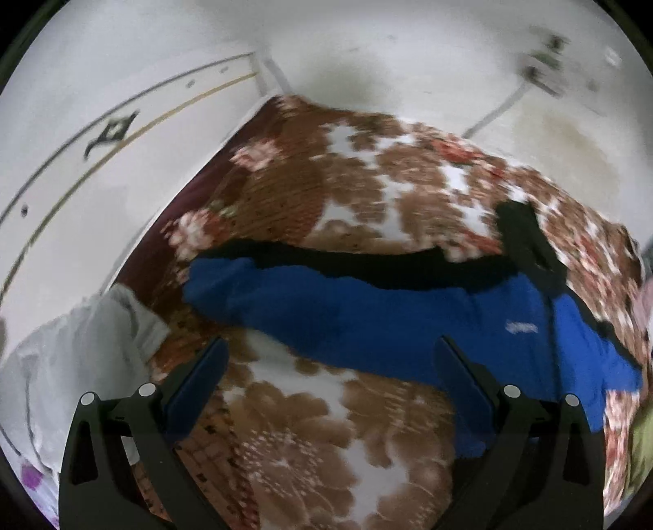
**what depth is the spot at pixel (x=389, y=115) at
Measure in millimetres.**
717 mm from the camera.

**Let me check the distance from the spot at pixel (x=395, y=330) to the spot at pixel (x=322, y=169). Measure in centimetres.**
Just about 39.4 cm.

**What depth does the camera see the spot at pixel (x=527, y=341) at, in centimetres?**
35.8 cm or so.

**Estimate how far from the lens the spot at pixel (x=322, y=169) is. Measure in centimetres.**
54.7 cm.

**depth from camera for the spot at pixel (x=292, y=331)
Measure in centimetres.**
The camera is 31.3 cm from the spot at pixel (x=292, y=331).

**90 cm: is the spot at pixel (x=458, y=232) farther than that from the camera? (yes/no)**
no

